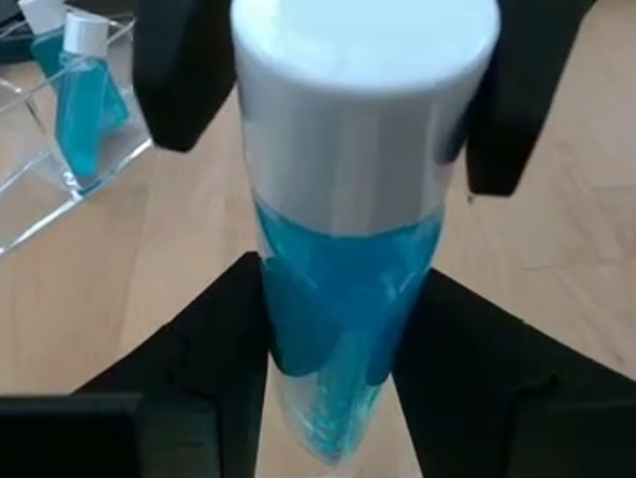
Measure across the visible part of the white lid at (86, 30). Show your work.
Actual size: about 2.2 cm
Edge pixels: (85, 56), (87, 13)
Size in the image = sqrt((87 - 85)^2 + (56 - 13)^2) = 43 px
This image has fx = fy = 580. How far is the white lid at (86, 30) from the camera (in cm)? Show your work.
Distance from the camera = focal length * actual size / size in the image = 580 * 2.2 / 43 = 29.7 cm
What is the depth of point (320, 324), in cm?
7.7
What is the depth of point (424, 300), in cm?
8.3
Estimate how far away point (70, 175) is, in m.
0.335
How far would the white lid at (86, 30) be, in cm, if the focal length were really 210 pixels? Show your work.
Distance from the camera = focal length * actual size / size in the image = 210 * 2.2 / 43 = 10.7 cm
